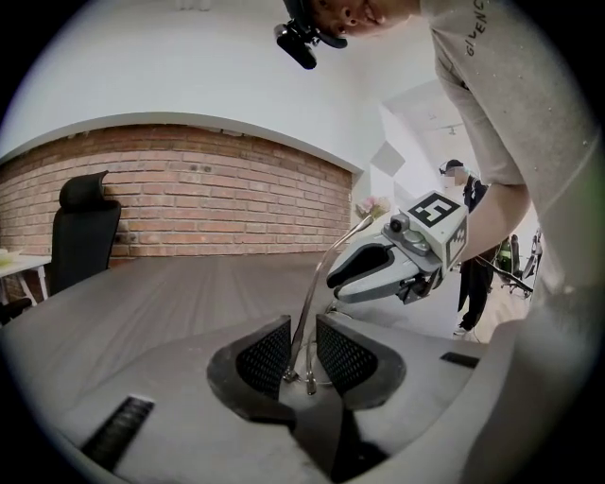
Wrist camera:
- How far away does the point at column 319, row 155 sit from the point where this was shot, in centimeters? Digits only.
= 89.5
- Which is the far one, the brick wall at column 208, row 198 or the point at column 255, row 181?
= point at column 255, row 181
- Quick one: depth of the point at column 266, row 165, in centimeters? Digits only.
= 78.5
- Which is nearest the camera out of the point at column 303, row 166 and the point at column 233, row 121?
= point at column 233, row 121
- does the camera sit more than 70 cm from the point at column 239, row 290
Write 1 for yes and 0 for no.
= 0
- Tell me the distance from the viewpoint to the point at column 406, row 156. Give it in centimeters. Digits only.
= 110.0
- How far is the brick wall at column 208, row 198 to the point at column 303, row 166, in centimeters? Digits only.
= 64.4
